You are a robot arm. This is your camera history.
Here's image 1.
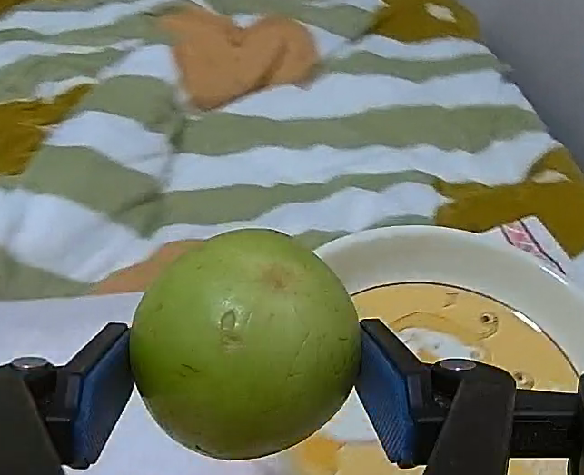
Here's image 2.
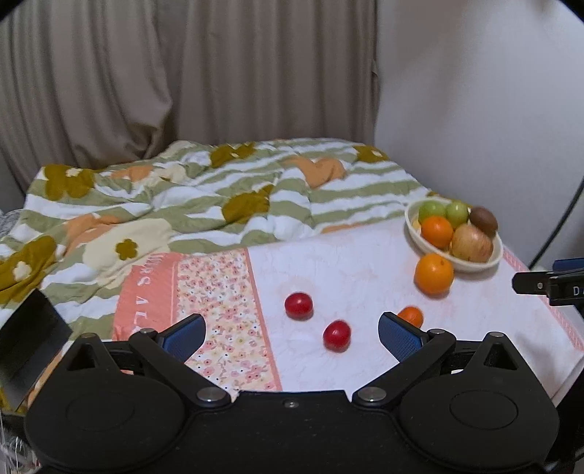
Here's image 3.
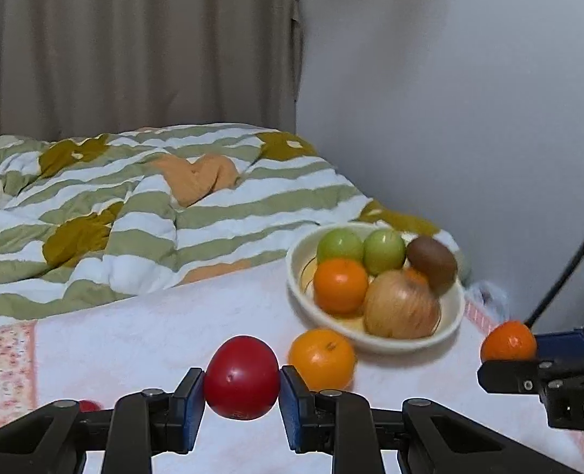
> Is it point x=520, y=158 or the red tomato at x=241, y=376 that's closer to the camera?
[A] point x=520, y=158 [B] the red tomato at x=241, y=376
B
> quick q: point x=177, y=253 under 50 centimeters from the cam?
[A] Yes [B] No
B
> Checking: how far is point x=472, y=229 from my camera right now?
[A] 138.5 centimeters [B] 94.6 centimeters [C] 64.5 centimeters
B
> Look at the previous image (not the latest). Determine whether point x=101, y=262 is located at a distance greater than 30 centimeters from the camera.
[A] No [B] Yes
B
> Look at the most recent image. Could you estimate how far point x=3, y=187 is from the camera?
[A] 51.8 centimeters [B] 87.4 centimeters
B
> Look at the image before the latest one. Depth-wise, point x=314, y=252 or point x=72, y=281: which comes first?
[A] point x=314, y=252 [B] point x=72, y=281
A
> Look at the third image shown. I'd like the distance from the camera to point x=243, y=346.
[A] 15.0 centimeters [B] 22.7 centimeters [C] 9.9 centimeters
A
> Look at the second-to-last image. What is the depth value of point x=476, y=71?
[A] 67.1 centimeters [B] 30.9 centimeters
A
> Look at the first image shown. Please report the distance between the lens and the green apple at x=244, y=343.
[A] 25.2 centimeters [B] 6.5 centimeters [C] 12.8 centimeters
C
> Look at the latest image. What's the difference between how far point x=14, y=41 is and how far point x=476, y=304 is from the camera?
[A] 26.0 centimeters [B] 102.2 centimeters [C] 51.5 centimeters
C
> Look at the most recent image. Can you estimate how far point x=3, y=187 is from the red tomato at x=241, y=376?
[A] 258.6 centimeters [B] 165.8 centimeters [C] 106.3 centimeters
C
